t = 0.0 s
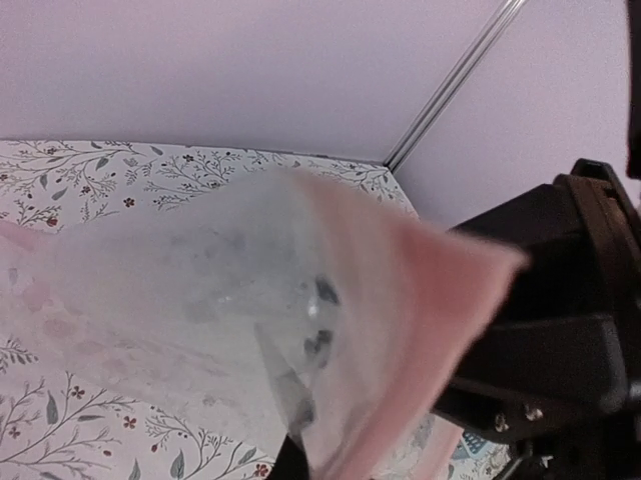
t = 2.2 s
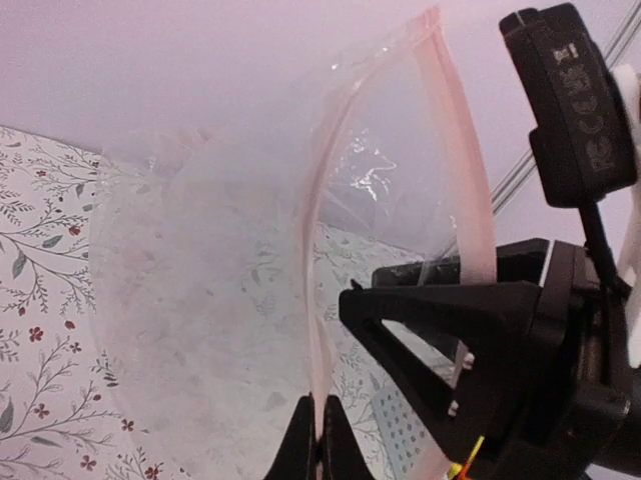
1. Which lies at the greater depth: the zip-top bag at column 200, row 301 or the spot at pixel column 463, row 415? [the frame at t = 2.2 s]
The zip-top bag at column 200, row 301.
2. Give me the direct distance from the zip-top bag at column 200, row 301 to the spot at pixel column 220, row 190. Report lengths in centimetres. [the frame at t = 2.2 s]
22.7cm.
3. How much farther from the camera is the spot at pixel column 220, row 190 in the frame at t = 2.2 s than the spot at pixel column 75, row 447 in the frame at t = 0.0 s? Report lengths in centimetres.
32.2cm.
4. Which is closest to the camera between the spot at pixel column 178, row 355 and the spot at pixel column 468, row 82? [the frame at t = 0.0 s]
The spot at pixel column 178, row 355.
